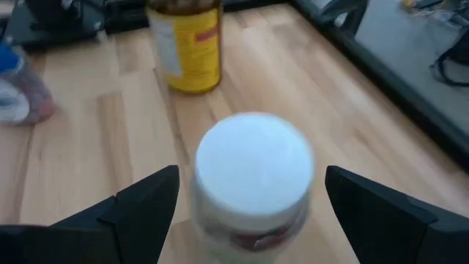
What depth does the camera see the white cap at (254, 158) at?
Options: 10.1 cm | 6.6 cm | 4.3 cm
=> 10.1 cm
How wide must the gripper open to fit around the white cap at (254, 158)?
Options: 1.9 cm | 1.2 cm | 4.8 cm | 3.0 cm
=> 4.8 cm
